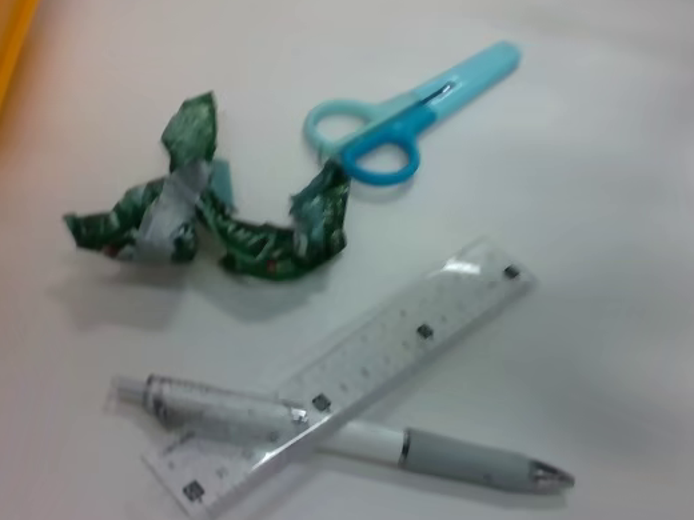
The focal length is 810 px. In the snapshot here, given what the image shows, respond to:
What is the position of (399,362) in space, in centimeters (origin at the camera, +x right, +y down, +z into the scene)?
(1.9, 3.7, 29.0)

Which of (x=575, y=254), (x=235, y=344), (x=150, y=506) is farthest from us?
(x=575, y=254)

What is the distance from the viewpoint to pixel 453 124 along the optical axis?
369 millimetres

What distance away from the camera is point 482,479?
264 mm

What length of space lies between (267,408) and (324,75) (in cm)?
17.1

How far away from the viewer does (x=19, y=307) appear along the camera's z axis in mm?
279

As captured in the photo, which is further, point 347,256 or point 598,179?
point 598,179

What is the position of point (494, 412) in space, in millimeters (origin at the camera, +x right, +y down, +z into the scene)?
(51, 54, 285)

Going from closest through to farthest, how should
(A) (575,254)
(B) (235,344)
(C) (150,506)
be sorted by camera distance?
1. (C) (150,506)
2. (B) (235,344)
3. (A) (575,254)

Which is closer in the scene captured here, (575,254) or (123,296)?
(123,296)

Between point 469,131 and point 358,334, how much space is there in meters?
0.123

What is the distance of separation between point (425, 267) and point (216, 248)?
8.1cm

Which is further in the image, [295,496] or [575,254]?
[575,254]

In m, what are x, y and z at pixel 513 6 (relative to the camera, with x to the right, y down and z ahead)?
(0.085, -0.131, 0.428)

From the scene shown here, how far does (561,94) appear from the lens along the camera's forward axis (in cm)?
39.2

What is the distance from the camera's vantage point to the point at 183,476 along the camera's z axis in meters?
0.253

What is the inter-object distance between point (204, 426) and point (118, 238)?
69 millimetres

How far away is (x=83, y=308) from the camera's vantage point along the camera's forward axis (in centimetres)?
28.3

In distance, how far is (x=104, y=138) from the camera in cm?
33.1

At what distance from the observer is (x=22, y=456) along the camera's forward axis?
0.249m

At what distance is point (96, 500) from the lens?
0.803 ft

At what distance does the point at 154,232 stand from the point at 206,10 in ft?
0.523

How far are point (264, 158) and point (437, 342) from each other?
107mm
